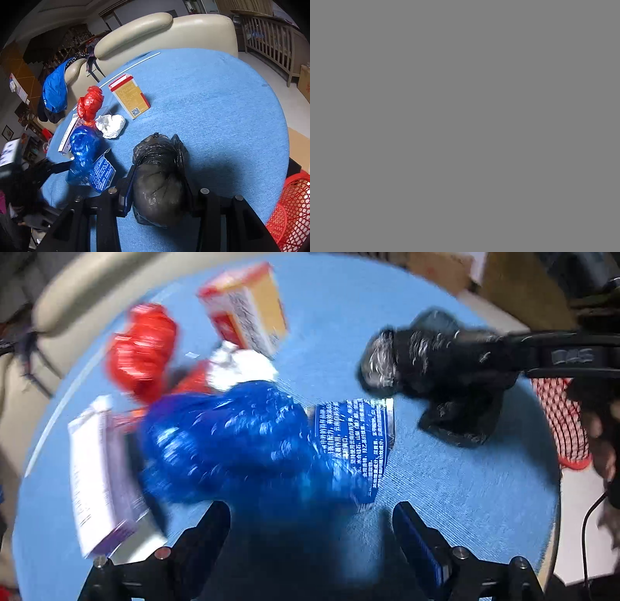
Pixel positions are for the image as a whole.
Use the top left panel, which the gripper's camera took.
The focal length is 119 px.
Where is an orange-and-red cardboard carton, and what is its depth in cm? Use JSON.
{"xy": [129, 96], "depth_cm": 21.1}
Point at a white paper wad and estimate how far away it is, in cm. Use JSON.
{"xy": [111, 125], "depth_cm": 22.2}
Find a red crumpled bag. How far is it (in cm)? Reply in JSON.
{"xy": [90, 102], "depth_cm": 22.7}
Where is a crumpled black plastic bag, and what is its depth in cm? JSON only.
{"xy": [160, 174], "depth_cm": 9.7}
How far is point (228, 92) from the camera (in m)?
0.189
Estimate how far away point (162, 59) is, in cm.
44.0
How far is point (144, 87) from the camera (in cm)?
32.2
